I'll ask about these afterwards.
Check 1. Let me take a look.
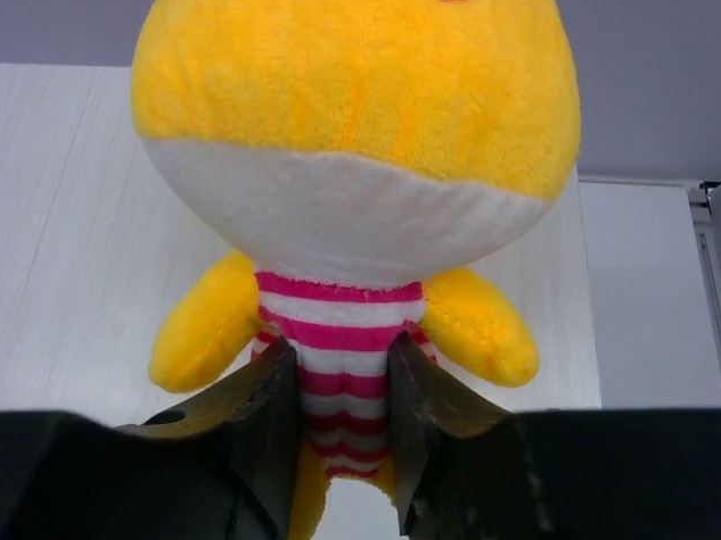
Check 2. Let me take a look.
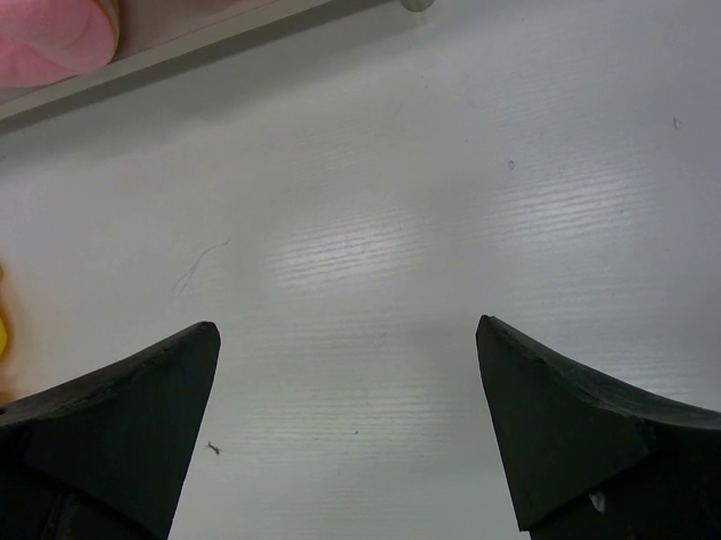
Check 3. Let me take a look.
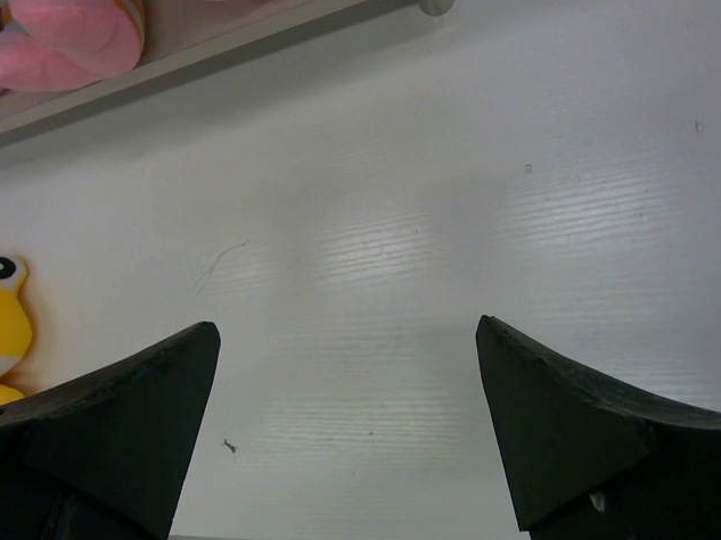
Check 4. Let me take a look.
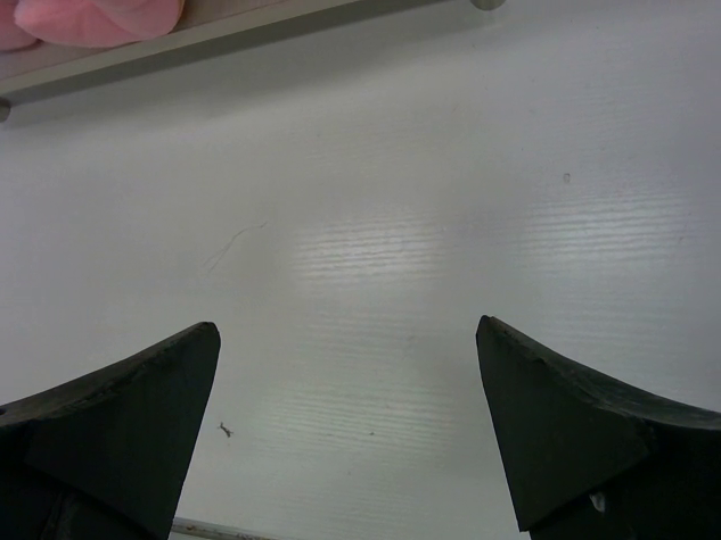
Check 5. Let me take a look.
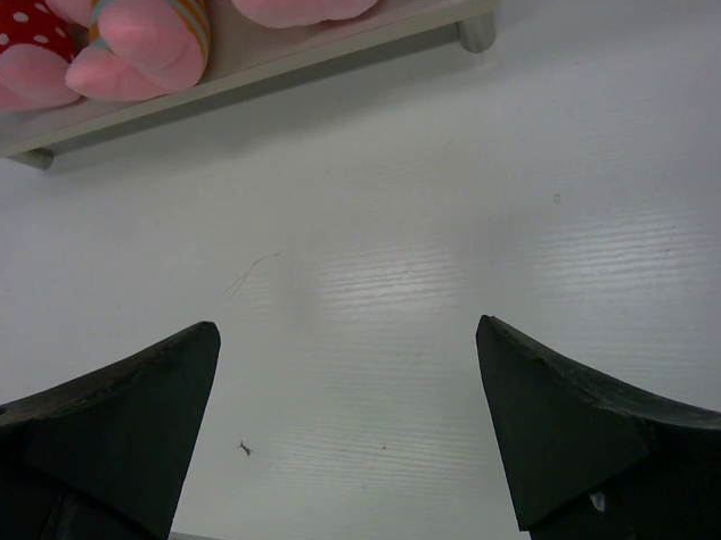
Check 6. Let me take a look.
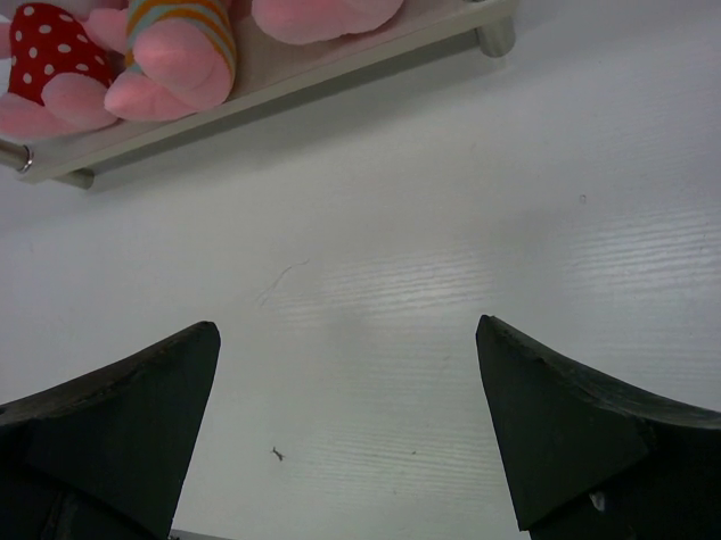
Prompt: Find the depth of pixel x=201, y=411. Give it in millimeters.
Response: Roughly 135 mm

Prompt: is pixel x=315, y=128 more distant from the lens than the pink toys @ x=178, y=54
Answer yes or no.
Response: Yes

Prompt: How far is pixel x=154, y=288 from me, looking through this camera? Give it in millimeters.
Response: Roughly 441 mm

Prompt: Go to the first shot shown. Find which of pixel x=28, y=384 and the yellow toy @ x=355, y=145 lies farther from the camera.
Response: Pixel x=28, y=384

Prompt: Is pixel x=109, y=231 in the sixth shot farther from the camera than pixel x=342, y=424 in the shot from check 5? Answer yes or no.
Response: Yes

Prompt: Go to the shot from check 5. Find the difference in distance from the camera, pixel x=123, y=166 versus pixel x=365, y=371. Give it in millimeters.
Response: Roughly 115 mm

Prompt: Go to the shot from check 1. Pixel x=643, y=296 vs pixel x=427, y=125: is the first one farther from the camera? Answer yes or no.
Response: Yes

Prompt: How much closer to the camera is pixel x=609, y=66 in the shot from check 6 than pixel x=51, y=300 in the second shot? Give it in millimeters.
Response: 100 mm

